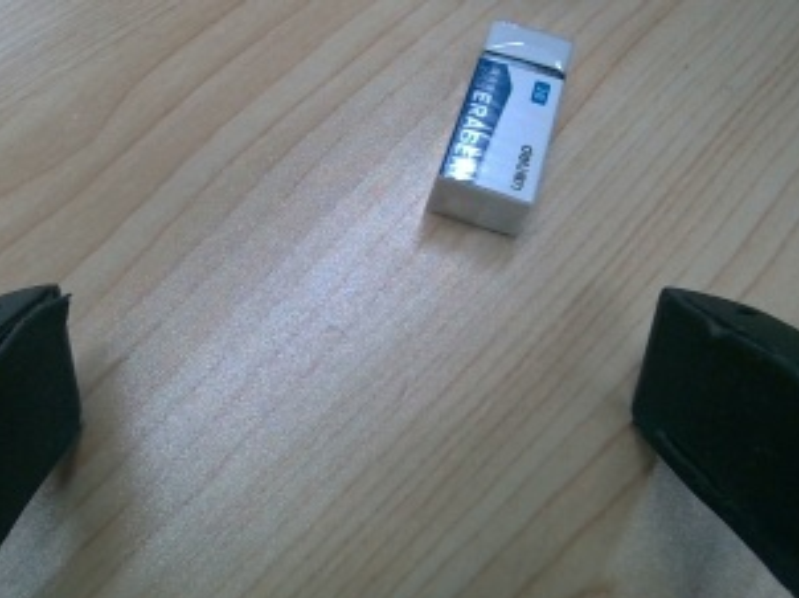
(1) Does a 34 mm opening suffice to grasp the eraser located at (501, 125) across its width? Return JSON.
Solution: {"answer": true}
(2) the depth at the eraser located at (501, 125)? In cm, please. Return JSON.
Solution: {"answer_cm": 10.6}
